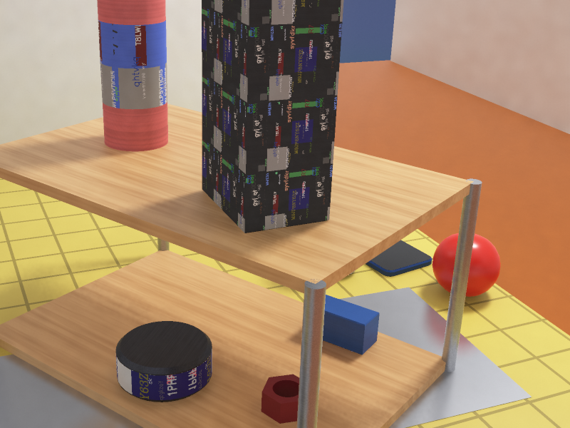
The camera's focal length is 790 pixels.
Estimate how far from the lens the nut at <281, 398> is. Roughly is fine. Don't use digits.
sixty-six centimetres
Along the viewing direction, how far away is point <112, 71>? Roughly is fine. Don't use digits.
seventy-one centimetres
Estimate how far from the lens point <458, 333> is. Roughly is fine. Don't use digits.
seventy-five centimetres
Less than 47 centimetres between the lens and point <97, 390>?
no
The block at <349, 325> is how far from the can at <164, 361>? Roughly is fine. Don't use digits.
eighteen centimetres
